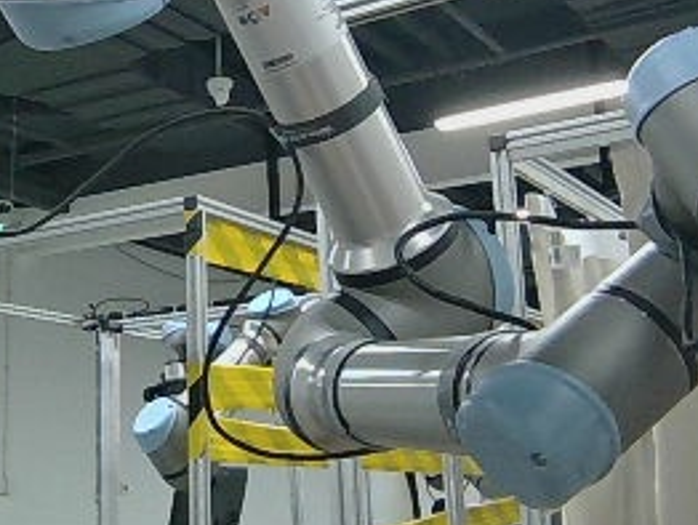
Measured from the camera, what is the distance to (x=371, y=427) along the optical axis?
0.862 m

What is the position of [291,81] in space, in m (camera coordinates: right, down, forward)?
(-0.043, -0.138, 0.937)

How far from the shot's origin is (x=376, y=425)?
854mm

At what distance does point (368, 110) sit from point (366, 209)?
0.252 ft

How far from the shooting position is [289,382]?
94.8 cm

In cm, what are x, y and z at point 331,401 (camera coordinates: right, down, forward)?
(-1.3, 9.9, 89.3)

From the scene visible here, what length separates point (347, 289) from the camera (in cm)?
99.5

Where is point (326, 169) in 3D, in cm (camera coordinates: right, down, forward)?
(-1.8, -7.3, 96.7)

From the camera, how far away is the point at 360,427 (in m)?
0.875

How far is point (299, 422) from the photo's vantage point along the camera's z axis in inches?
37.09

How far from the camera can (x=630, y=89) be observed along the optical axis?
27.03 inches

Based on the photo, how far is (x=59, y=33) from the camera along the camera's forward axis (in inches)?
32.44

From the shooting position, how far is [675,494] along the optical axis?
1.892 meters
